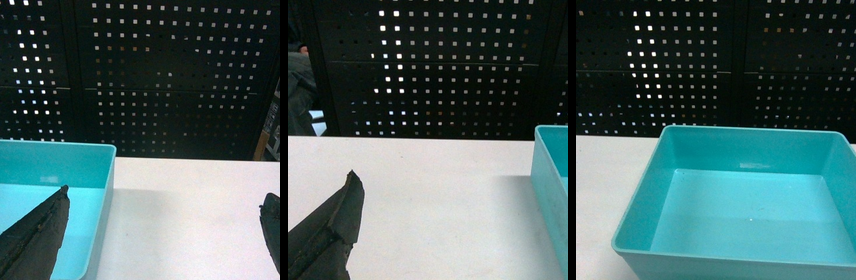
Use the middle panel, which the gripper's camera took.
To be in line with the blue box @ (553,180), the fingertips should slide 12 cm to the right.
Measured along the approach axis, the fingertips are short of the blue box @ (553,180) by 19 cm.
